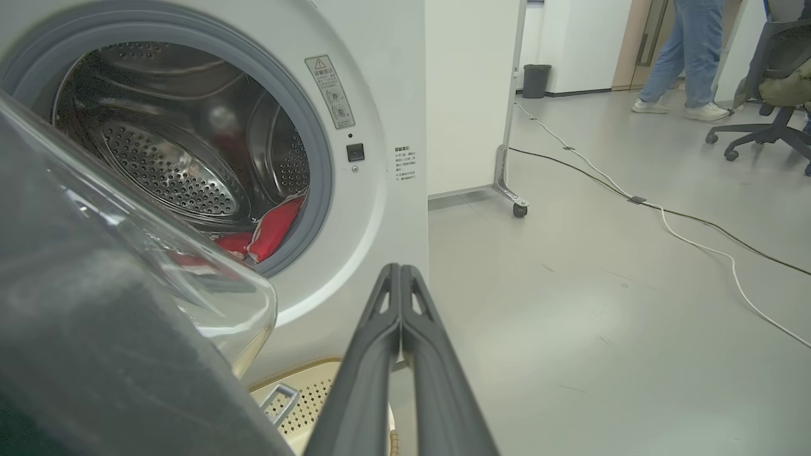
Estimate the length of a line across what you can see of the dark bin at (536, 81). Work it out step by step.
True size ≈ 29.5 cm
Edges: (536, 98), (537, 64)
Size in the image = √((537 − 536)² + (98 − 64)²) = 34 px
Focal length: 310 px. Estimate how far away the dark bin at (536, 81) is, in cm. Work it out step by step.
Distance from the camera = focal length × true size / size in the image = 310 × 29.5 / 34 = 269.0 cm
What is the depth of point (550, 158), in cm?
164.5
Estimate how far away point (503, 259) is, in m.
0.937
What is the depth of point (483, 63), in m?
0.955
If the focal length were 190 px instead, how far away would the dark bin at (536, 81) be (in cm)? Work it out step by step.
Distance from the camera = focal length × true size / size in the image = 190 × 29.5 / 34 = 164.9 cm
